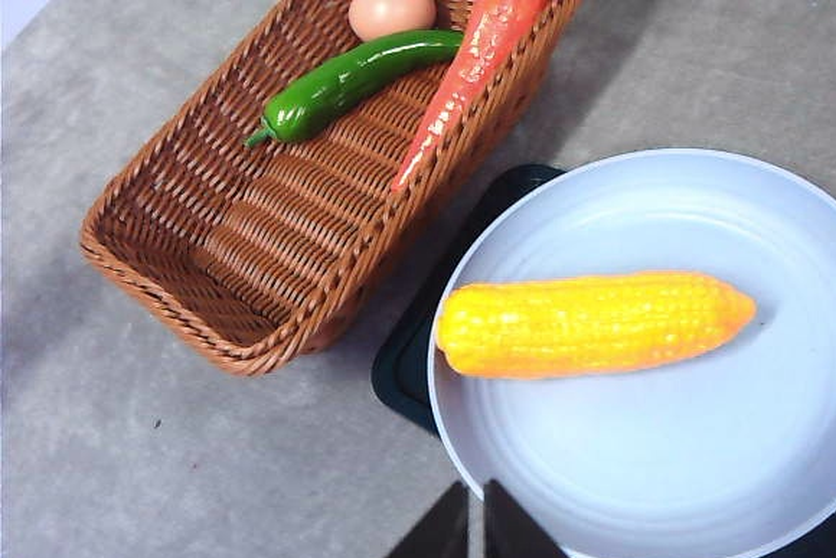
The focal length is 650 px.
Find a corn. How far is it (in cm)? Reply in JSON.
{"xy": [594, 322], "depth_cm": 27.4}
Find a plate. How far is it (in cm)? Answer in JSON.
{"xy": [807, 476], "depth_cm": 25.3}
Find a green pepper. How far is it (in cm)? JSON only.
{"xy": [352, 80], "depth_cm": 40.5}
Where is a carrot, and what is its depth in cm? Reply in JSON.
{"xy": [467, 80], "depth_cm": 35.0}
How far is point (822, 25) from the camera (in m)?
0.366
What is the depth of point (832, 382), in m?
0.271
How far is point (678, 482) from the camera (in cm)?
27.6
